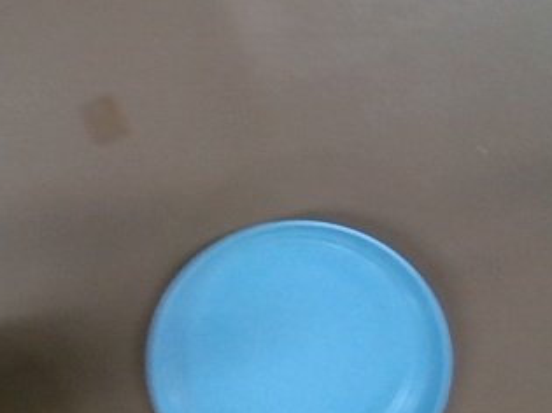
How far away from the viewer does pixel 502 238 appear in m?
0.465

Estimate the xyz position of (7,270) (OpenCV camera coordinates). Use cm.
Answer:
(-18.4, 4.4, 45.4)

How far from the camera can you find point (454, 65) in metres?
0.444

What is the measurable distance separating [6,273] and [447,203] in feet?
0.993

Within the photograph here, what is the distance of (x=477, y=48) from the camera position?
1.453ft

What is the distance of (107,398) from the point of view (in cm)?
47.3

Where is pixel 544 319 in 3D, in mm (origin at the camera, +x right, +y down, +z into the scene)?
(183, 77, 477)

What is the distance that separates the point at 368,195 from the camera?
45.6 cm

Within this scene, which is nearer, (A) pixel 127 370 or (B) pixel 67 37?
(B) pixel 67 37

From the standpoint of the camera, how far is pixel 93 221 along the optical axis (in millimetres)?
451

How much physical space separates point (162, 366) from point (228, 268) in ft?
0.266

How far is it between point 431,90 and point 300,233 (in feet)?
0.413

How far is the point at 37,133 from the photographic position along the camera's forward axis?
1.441 feet

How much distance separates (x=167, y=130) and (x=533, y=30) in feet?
0.799

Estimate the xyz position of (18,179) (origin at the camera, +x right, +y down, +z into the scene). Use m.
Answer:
(-0.173, -0.018, 0.444)

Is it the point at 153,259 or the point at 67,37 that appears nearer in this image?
the point at 67,37

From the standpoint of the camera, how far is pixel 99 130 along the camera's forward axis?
0.441 m

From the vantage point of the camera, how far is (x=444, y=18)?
1.439 feet

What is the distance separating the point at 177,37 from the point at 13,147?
0.432 feet

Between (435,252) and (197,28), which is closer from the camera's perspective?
(197,28)

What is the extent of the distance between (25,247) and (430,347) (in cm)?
28.1
